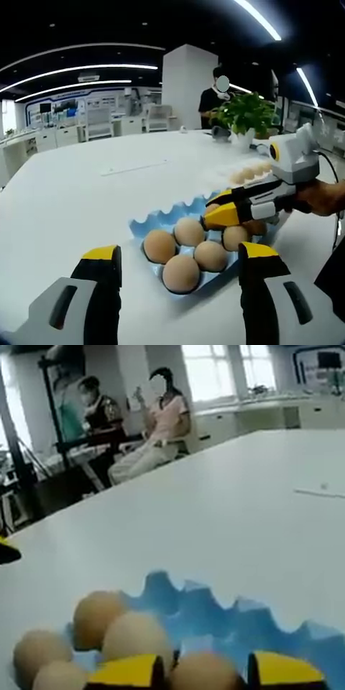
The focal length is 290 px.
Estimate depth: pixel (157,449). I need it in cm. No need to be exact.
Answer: 216
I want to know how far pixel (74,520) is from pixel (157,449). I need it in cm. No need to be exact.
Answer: 170
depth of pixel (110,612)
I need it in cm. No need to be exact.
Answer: 17
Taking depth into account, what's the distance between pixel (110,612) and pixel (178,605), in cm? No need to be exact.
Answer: 5
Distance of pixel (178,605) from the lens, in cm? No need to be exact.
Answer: 21
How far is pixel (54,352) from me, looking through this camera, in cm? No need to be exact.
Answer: 158
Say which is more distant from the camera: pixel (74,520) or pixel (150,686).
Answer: pixel (74,520)
